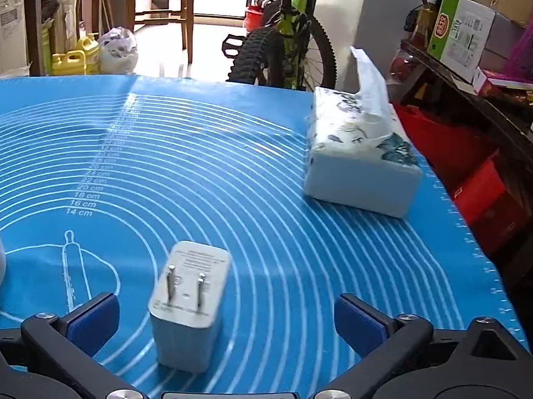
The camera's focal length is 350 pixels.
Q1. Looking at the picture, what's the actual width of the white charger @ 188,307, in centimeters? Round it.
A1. 3 cm

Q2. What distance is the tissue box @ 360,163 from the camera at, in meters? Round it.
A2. 0.25 m

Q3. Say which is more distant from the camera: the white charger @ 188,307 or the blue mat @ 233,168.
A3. the blue mat

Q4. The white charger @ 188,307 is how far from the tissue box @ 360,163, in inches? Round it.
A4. 7 in

